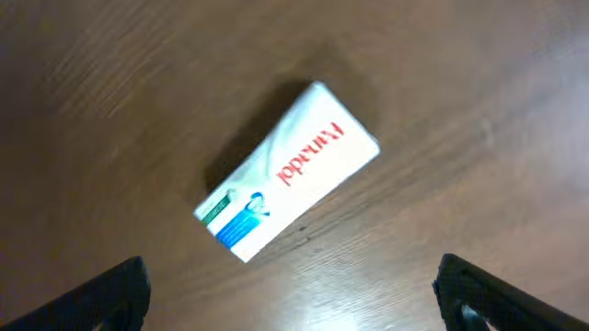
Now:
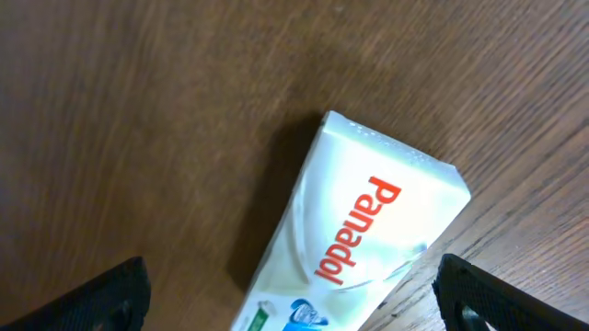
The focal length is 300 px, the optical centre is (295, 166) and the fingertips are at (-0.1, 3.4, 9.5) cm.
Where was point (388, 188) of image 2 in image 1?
[339, 130]
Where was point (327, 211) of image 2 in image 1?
[299, 135]
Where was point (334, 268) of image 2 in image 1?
[289, 173]
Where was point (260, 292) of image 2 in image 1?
[233, 182]
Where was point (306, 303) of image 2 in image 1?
[261, 196]
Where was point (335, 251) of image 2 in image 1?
[294, 162]
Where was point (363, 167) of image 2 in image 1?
[330, 114]
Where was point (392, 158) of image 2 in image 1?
[347, 115]
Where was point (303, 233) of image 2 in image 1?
[279, 145]
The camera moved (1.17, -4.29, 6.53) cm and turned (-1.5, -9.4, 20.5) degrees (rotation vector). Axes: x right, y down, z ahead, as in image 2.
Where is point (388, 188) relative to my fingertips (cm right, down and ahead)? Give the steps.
Match in image 1: (339, 130)
Lens distortion: small
Without the rotation = (339, 130) rotated by (1.5, 9.4, -20.5) degrees = (372, 98)
Shift in y = 98 − 188 = -90 px
Pixels from centre = 98 − 166 = -68 px
Depth = (focal length × move down − pixels from centre × move ahead) ÷ shift = (300 × (-4.29) − (-68) × 6.53) ÷ (-90) = (-1287 − (-444.04)) ÷ (-90) = -842.96 ÷ (-90) = 9.4 cm
Right of the camera = (x − centre x) × depth ÷ focal length = (388 − 295) × 9.4 ÷ 300 = 2.9 cm
Down from the camera = (y − centre y) × depth ÷ focal length = (188 − 166) × 9.4 ÷ 300 = 0.7 cm
Offset = (right, down, depth) − fingertips = (2.9, 0.7, 9.4) − (-0.1, 3.4, 9.5) = (3.0, -2.7, -0.1) cm
Between the fingers? no
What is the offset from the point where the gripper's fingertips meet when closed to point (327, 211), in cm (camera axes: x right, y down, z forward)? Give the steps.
Match in image 1: (299, 135)
Lens distortion: small
Without the rotation = (299, 135) rotated by (1.5, 9.4, -20.5) degrees = (335, 119)
Shift in y = 119 − 211 = -92 px
Pixels from centre = 119 − 166 = -47 px
Depth = (focal length × move down − pixels from centre × move ahead) ÷ shift = (300 × (-4.29) − (-47) × 6.53) ÷ (-92) = (-1287 − (-306.91)) ÷ (-92) = -980.09 ÷ (-92) = 10.7 cm
Right of the camera = (x − centre x) × depth ÷ focal length = (327 − 295) × 10.7 ÷ 300 = 1.1 cm
Down from the camera = (y − centre y) × depth ÷ focal length = (211 − 166) × 10.7 ÷ 300 = 1.6 cm
Offset = (right, down, depth) − fingertips = (1.1, 1.6, 10.7) − (-0.1, 3.4, 9.5) = (1.2, -1.8, 1.2) cm
Between the fingers? no
